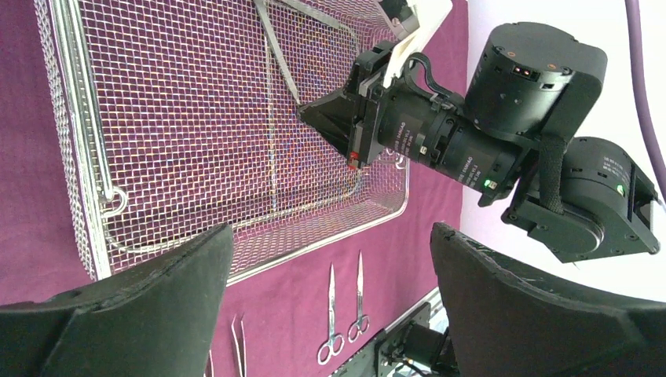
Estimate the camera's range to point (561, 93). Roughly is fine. Around 192 millimetres
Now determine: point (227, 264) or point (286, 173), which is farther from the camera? Point (286, 173)
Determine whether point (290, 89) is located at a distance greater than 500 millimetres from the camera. Nope
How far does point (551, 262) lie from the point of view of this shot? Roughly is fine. Around 732 millimetres
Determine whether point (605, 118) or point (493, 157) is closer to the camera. Point (493, 157)
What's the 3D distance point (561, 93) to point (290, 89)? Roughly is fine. Around 242 millimetres
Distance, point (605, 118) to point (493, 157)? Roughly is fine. Around 580 millimetres
